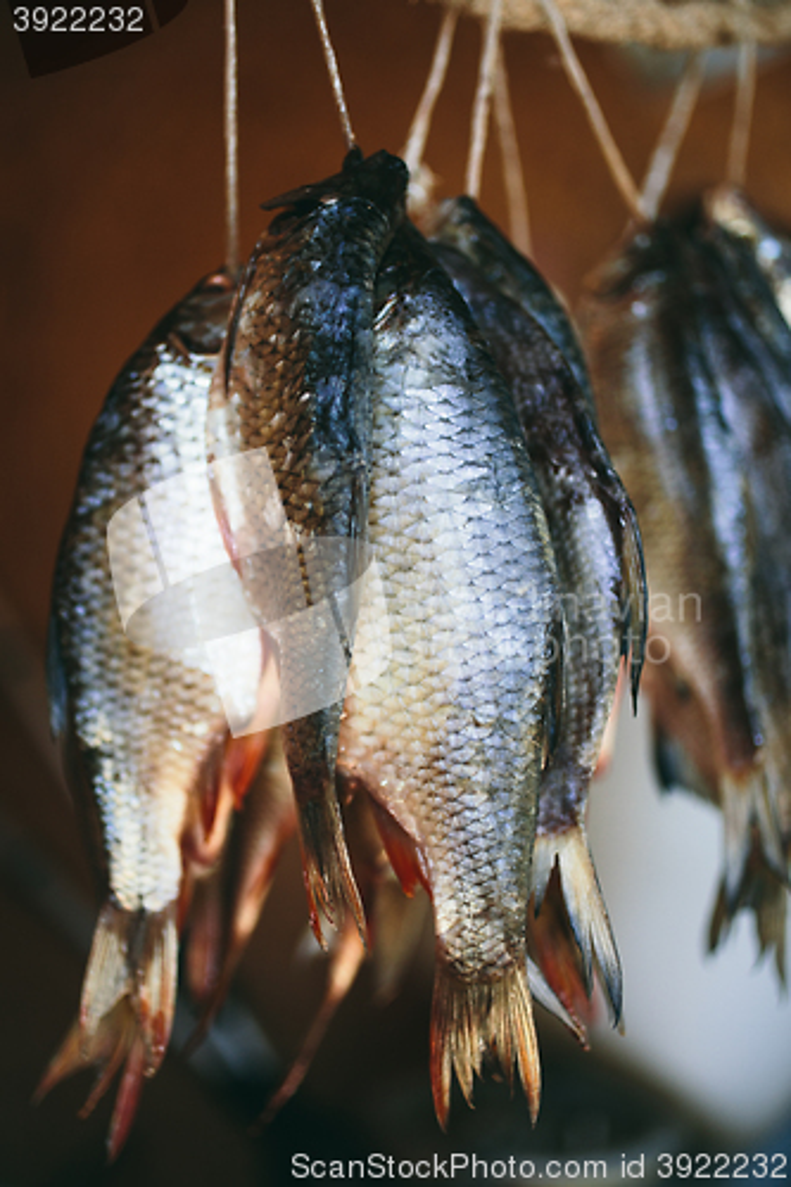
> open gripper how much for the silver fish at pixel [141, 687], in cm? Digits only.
4.5
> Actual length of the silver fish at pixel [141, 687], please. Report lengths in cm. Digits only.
19.0
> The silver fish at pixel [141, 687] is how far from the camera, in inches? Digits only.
8.3
